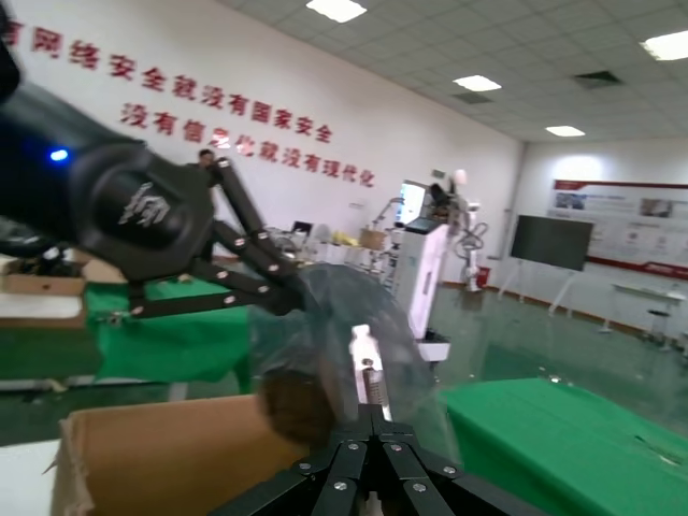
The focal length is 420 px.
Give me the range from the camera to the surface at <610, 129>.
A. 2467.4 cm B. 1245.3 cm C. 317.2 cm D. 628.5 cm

D

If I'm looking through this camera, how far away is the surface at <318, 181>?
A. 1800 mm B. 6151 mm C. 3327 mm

B

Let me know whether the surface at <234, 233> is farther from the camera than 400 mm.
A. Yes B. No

B

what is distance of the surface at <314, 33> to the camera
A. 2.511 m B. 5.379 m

B

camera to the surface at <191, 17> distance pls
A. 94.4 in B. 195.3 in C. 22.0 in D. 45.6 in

B

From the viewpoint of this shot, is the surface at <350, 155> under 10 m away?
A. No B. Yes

B

